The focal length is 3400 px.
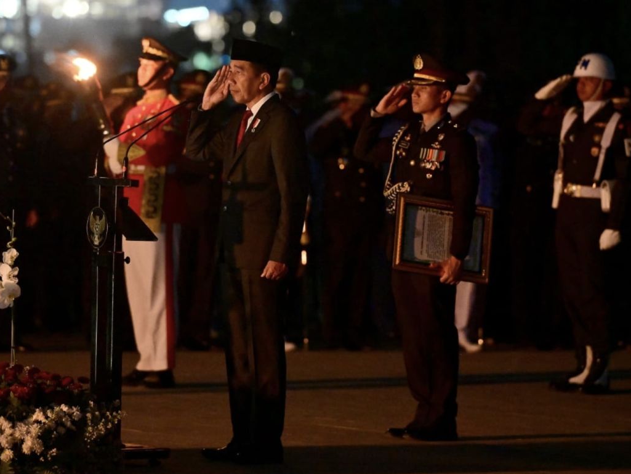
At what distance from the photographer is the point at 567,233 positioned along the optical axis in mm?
24699

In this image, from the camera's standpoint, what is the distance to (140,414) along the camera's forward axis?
67.8 ft

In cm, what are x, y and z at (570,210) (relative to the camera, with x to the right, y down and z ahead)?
(184, -19, 2450)

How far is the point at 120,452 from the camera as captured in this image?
1604 centimetres

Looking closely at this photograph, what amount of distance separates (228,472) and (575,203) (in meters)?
8.38

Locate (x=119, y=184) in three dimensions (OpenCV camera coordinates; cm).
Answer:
(-97, -26, 1671)

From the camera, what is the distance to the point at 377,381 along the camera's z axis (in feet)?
81.9

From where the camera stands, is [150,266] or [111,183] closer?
[111,183]

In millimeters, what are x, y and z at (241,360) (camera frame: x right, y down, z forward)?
(-383, 642, 17623)

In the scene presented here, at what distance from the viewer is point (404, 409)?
21989 millimetres

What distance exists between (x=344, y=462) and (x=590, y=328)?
7.31m

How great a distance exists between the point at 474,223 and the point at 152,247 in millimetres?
3772

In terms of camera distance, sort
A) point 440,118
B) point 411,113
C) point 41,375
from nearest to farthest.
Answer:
point 41,375 < point 440,118 < point 411,113

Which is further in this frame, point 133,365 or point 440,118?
point 133,365

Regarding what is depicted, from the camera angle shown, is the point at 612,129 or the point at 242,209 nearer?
the point at 242,209

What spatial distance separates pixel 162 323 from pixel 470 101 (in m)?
6.29

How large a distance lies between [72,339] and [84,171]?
59.9 inches

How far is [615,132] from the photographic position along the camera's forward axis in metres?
24.0

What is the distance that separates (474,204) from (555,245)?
25.0 feet

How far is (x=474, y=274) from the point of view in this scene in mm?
19913

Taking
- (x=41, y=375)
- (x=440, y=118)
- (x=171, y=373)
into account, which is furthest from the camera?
(x=171, y=373)

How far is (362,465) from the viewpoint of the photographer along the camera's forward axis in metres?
17.3

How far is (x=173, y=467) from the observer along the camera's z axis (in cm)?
1668
